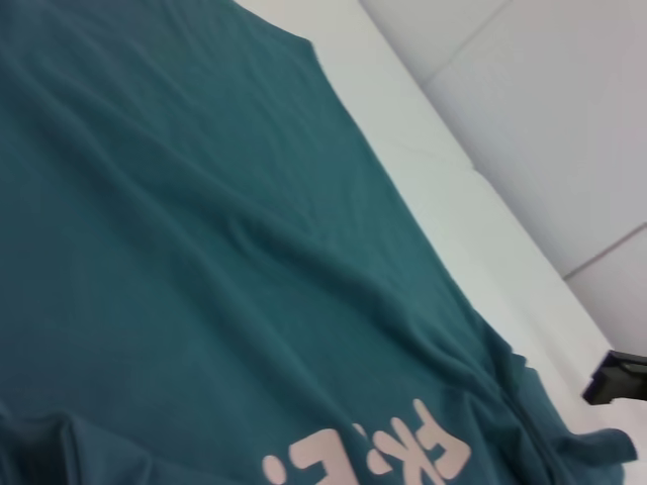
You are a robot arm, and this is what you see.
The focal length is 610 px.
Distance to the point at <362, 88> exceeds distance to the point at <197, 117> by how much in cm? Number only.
33
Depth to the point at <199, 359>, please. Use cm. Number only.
28
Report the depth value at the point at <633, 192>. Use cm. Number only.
82
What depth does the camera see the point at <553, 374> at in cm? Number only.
59
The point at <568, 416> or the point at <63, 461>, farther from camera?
point at <568, 416>
